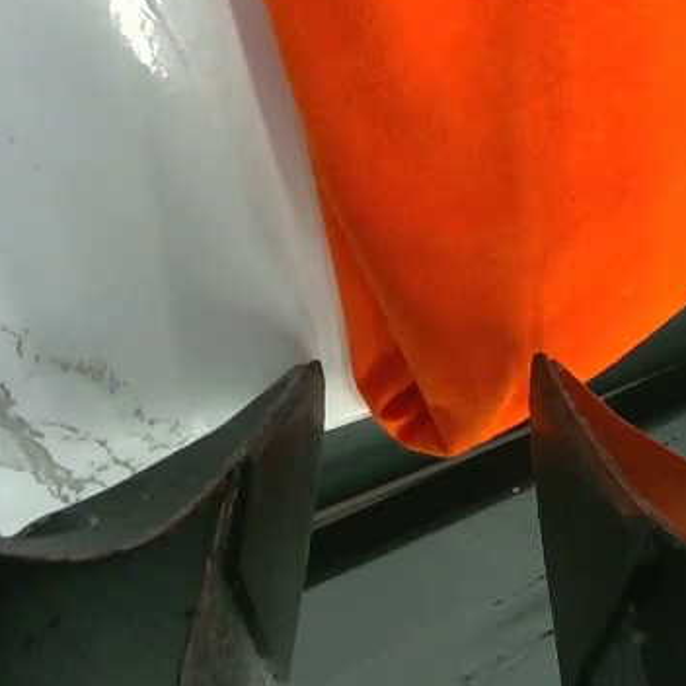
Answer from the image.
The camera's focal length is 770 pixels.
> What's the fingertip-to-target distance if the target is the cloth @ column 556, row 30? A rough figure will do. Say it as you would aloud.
Seven centimetres
